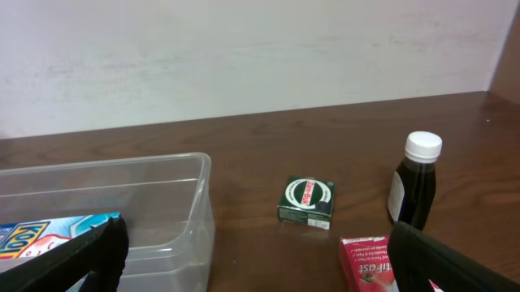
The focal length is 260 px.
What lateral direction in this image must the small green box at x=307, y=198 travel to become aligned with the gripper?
left
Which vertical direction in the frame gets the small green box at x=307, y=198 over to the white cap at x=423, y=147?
up
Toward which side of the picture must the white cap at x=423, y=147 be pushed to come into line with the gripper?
left
